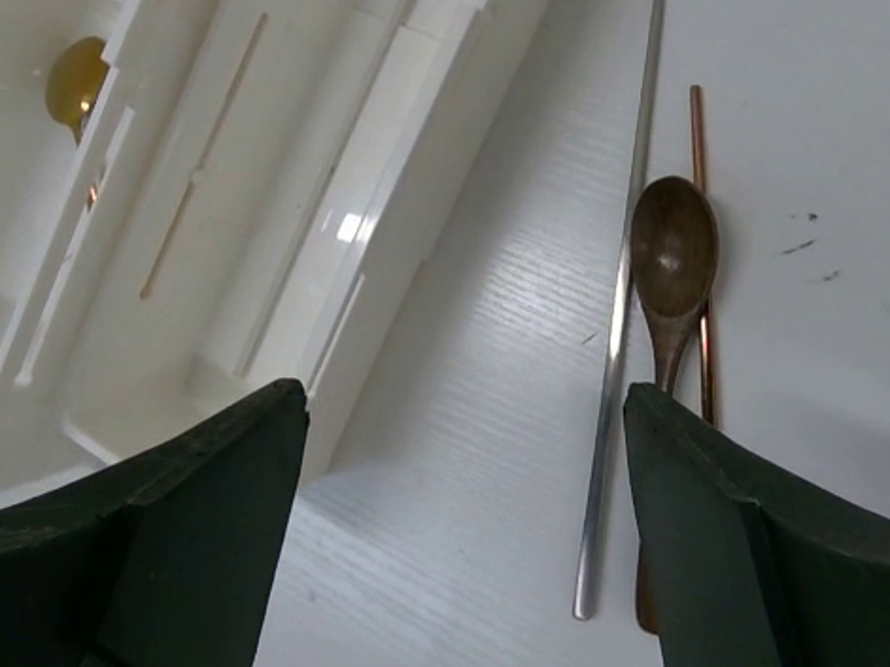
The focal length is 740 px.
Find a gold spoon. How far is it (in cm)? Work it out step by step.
Location: (78, 72)
Edges: (58, 123), (93, 37)
Apparent span = √((93 - 58)² + (123 - 37)²) = 93 px
Actual span ≈ 4.5 cm
Depth = focal length · actual span / apparent span = 740 · 4.5 / 93 = 35.8 cm
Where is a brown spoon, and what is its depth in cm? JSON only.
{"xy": [673, 227], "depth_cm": 25.6}
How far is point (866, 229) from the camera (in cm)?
25.3
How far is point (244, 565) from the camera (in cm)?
11.4
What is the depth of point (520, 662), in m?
0.28
